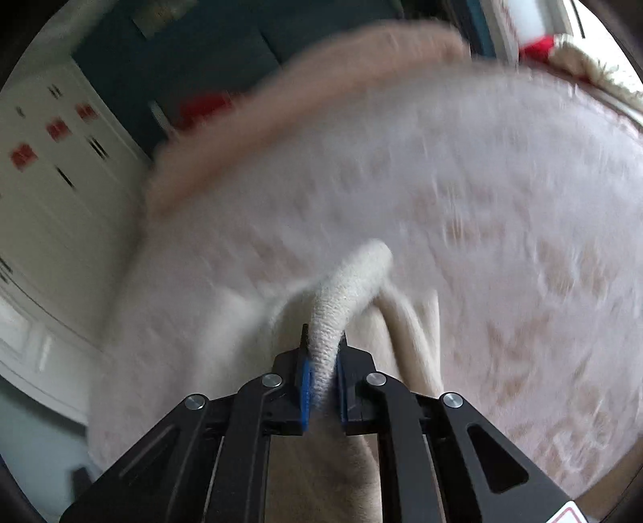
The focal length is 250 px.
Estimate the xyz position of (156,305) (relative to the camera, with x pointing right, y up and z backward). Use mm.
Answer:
(-377, -80, -454)

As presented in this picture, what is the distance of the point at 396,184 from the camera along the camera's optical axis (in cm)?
35.4

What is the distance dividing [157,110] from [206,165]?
1.052 m

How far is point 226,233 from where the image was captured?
0.491 m

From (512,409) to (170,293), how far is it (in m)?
0.580

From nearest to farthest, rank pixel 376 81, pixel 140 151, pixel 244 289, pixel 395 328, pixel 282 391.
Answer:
pixel 282 391 → pixel 395 328 → pixel 244 289 → pixel 376 81 → pixel 140 151

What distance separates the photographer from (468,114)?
1.307 ft

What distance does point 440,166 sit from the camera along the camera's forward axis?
0.338 metres

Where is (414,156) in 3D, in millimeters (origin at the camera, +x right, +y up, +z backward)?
(160, 200, -379)

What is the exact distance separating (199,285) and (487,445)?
46.1cm

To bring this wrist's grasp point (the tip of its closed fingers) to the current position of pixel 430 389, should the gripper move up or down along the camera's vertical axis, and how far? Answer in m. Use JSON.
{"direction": "down", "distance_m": 0.051}

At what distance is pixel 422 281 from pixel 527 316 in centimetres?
11.6

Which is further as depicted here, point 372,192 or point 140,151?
point 140,151

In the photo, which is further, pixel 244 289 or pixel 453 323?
pixel 244 289

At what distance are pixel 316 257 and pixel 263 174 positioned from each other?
0.423 metres

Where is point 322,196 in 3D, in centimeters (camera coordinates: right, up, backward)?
(-0.3, 12.7, -41.5)

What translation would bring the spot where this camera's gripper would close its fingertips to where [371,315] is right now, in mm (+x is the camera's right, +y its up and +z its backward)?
(38, -1, -67)

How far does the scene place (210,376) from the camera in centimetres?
25.9

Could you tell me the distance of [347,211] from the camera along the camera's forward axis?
36.0cm

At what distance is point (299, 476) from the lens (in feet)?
0.446

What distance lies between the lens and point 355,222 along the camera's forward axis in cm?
33.9

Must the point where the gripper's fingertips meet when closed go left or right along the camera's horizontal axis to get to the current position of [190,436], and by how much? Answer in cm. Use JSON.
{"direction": "left", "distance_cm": 4.0}

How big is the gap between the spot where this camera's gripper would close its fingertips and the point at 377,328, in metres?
0.073

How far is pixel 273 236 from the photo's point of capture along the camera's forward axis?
40.1 centimetres

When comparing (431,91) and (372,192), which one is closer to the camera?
(372,192)

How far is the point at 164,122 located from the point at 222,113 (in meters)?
0.702

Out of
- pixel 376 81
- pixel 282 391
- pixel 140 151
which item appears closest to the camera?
pixel 282 391
